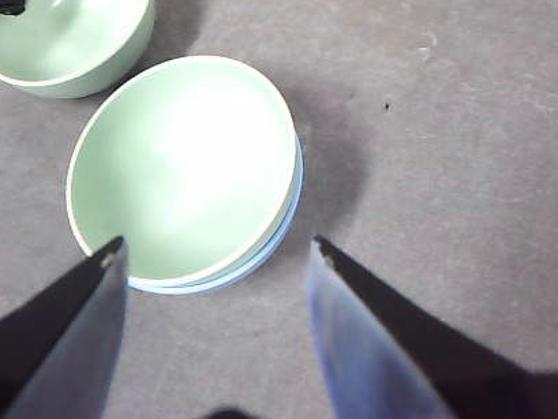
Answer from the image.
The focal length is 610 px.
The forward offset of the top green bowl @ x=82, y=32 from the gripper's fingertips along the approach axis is 36.6 cm.
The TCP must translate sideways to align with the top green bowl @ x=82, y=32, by 10.7 cm left.
